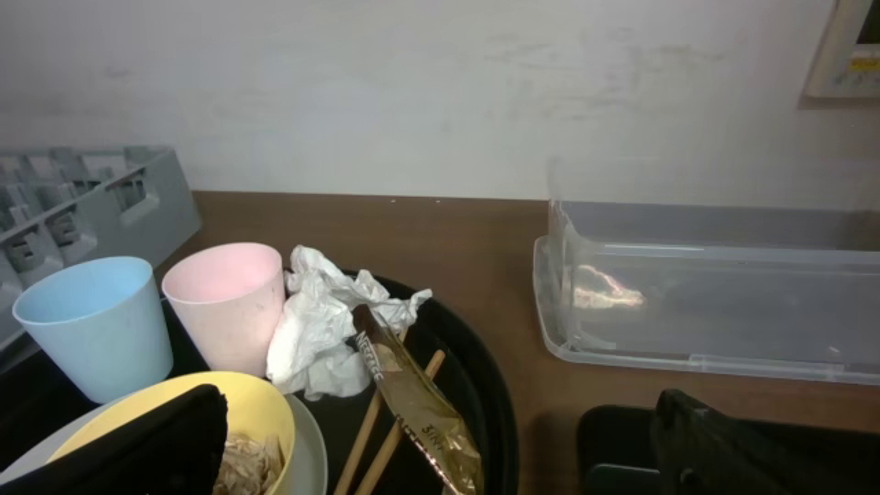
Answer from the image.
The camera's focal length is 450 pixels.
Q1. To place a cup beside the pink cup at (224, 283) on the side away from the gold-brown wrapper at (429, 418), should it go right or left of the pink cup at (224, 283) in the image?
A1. left

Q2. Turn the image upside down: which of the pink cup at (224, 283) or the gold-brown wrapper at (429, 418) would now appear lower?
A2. the pink cup

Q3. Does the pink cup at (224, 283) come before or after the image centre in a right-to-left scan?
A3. after

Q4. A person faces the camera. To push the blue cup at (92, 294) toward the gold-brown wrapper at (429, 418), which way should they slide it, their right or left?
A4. left

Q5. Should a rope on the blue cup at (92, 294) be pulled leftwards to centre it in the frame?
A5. no

